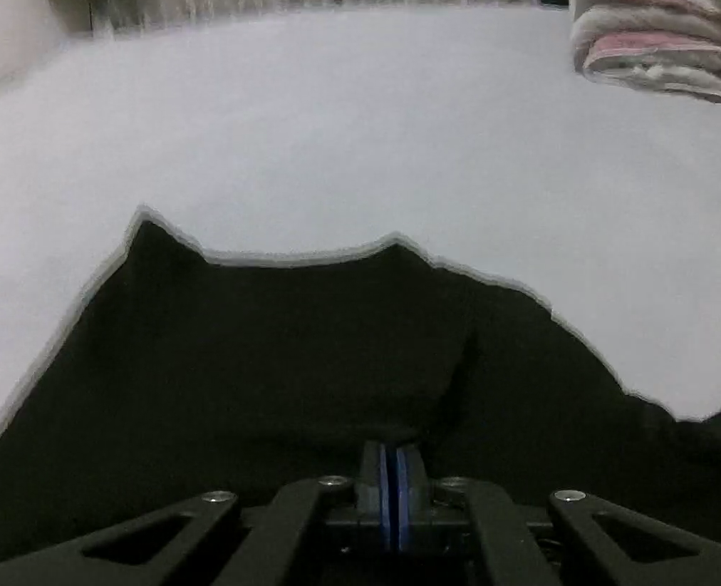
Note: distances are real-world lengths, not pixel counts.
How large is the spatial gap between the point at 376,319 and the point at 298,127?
300 millimetres

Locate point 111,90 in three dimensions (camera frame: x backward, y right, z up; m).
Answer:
(-0.748, -0.402, 0.331)

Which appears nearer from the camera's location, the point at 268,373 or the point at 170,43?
the point at 268,373

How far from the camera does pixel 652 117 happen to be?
46.5cm

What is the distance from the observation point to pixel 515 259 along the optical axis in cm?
28.9

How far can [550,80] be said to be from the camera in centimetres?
56.3

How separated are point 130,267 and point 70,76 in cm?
95.6

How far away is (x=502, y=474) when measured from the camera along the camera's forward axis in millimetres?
176

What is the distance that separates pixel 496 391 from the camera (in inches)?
8.04

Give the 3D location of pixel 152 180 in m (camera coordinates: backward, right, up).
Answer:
(-0.433, -0.182, 0.100)

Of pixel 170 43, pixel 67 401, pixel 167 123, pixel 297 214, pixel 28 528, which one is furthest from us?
pixel 170 43

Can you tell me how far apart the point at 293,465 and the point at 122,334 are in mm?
128

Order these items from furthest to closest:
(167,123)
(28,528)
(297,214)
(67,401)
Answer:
(167,123), (297,214), (67,401), (28,528)

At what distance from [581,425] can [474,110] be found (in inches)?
14.69

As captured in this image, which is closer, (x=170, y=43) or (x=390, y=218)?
(x=390, y=218)

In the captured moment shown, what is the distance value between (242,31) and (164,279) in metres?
0.903

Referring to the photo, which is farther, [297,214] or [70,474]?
[297,214]

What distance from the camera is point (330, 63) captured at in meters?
0.672

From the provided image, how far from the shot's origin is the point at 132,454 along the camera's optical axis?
0.640ft

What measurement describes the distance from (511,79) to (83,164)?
1.582ft

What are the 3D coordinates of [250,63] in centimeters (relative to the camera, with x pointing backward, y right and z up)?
(-73.1, -16.6, 34.5)

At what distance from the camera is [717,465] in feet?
0.518

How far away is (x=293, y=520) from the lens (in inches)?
3.08
